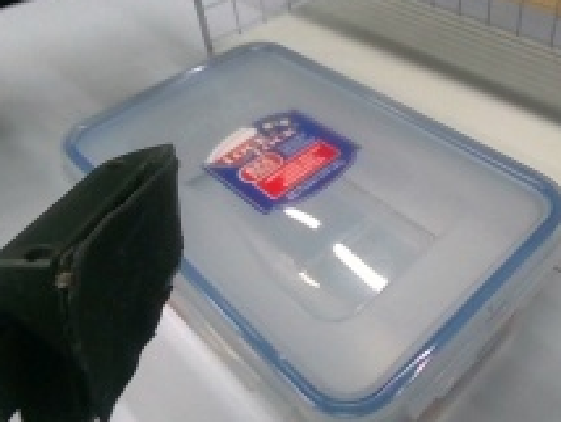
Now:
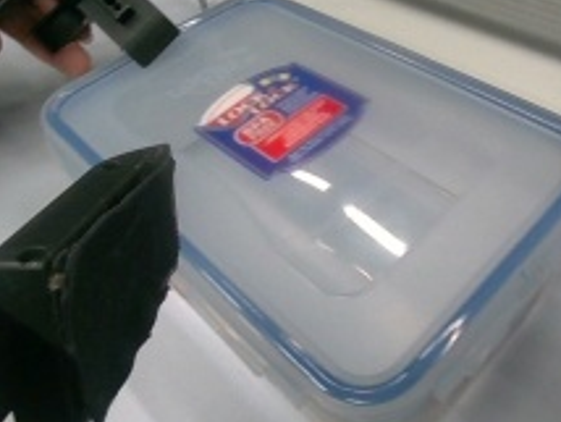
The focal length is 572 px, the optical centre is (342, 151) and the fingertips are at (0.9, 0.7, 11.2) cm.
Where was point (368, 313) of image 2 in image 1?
[352, 337]
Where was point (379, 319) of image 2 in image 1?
[361, 343]
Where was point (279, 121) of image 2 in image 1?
[279, 162]
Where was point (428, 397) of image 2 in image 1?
[403, 412]
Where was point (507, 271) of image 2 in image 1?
[476, 305]
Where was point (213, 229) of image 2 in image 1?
[215, 257]
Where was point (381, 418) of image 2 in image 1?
out of view
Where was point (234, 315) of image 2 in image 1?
[233, 336]
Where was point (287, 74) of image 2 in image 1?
[287, 120]
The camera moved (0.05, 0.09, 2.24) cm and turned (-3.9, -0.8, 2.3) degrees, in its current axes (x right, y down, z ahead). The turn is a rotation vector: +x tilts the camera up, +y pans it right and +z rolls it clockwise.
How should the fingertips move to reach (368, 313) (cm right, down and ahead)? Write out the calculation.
Same point in image 1: (352, 337)
Lens distortion: small
Without the rotation = (352, 337) rotated by (3.9, 0.8, -2.3) degrees = (366, 294)
Shift in y = 294 - 313 = -19 px
Pixels from centre = 294 - 151 = 143 px
Depth = (focal length * move down - pixels from centre * move ahead) / shift = (572 * 0.09 - 143 * 2.24) / (-19) = (51.48 - 320.32) / (-19) = -268.84 / (-19) = 14.1 cm
Right of the camera = (x - centre x) * depth / focal length = (368 - 342) * 14.1 / 572 = 0.6 cm
Down from the camera = (y - centre y) * depth / focal length = (313 - 151) * 14.1 / 572 = 4.0 cm
From the fingertips = (right, down, depth) - fingertips = (0.6, 4.0, 14.1) - (0.9, 0.7, 11.2) = (-0.3, 3.3, 2.9) cm
Would closing now pinch that exact spot? no
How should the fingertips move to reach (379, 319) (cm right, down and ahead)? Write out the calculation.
Same point in image 1: (361, 343)
Lens distortion: small
Without the rotation = (361, 343) rotated by (3.9, 0.8, -2.3) degrees = (375, 300)
Shift in y = 300 - 319 = -19 px
Pixels from centre = 300 - 151 = 149 px
Depth = (focal length * move down - pixels from centre * move ahead) / shift = (572 * 0.09 - 149 * 2.24) / (-19) = (51.48 - 333.76) / (-19) = -282.28 / (-19) = 14.9 cm
Right of the camera = (x - centre x) * depth / focal length = (379 - 342) * 14.9 / 572 = 1.0 cm
Down from the camera = (y - centre y) * depth / focal length = (319 - 151) * 14.9 / 572 = 4.4 cm
From the fingertips = (right, down, depth) - fingertips = (1.0, 4.4, 14.9) - (0.9, 0.7, 11.2) = (0.1, 3.7, 3.7) cm
Would closing now pinch that exact spot? no
